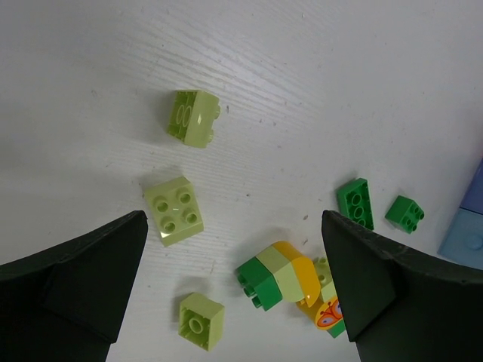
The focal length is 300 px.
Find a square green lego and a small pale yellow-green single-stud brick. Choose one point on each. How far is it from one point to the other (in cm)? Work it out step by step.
Square green lego: pixel (404, 213), depth ≈ 32.8 cm
Small pale yellow-green single-stud brick: pixel (279, 265), depth ≈ 25.1 cm
Difference in the image plane ≈ 15.4 cm
Depth difference = 32.8 - 25.1 = 7.7 cm
Straight-line distance = √(difference in the image plane² + depth difference²) = √(15.4² + 7.7²) = 17.2 cm
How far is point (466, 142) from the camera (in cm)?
37.6
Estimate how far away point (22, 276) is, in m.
0.071
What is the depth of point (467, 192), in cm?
40.9
